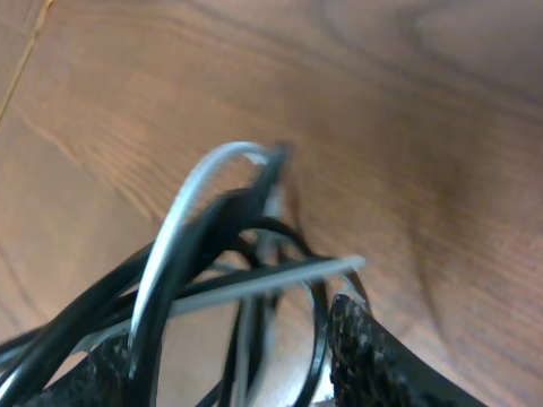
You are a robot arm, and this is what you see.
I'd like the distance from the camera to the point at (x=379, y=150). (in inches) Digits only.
11.0
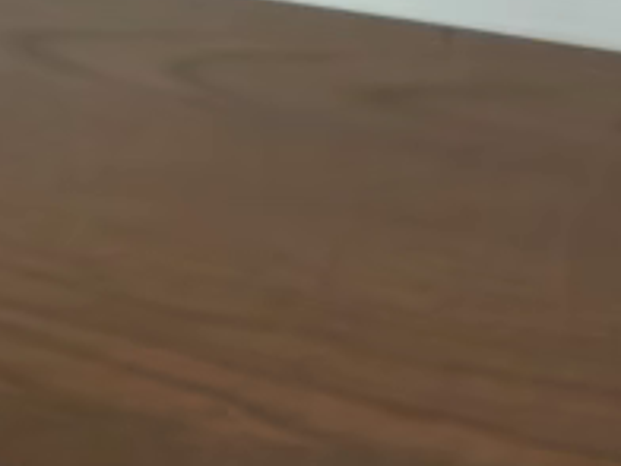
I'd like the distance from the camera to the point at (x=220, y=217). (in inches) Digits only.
17.6
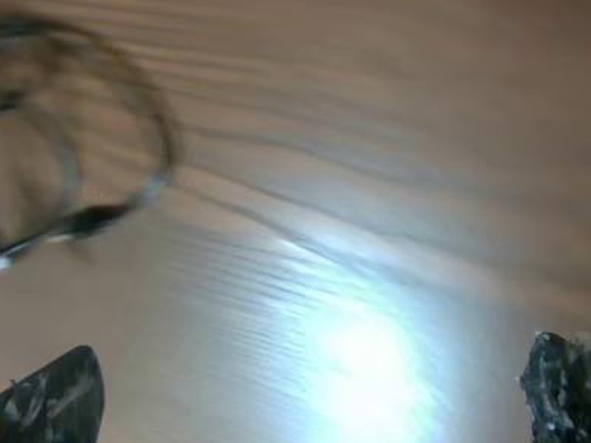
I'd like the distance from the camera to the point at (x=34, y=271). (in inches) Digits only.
12.5
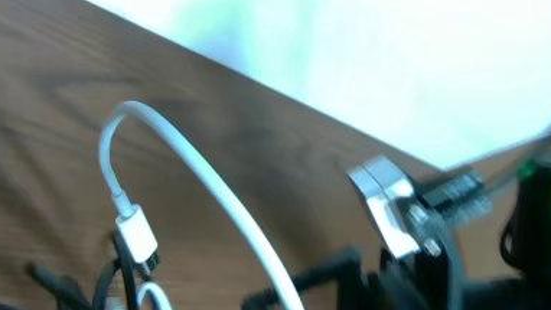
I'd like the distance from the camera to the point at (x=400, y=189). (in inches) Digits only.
8.5
